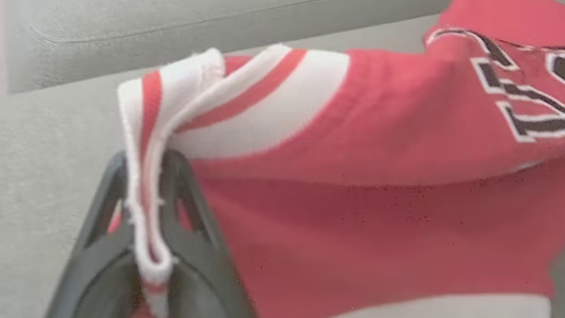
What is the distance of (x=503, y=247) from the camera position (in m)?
0.191

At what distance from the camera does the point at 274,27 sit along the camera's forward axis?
1.831ft

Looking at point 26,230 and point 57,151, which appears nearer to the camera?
point 26,230

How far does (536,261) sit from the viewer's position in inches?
7.70

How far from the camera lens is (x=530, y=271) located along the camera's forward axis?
0.191 metres

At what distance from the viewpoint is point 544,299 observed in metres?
0.189

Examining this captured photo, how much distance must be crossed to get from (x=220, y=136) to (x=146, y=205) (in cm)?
3.3

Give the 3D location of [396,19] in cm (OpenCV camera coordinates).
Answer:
(12.4, -15.8, 62.2)

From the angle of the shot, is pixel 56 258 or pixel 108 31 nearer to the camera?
pixel 56 258

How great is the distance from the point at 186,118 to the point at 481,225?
11.8cm

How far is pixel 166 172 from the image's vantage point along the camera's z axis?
0.103 metres

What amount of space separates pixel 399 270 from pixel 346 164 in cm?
5.2

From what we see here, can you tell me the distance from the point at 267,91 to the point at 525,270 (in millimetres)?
115

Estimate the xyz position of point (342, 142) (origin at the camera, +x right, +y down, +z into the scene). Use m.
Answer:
(0.014, -0.004, 0.134)

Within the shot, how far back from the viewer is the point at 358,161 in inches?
5.42

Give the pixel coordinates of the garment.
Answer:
[398,193]

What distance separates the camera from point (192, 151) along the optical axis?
118mm

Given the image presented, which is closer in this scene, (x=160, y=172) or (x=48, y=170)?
(x=160, y=172)
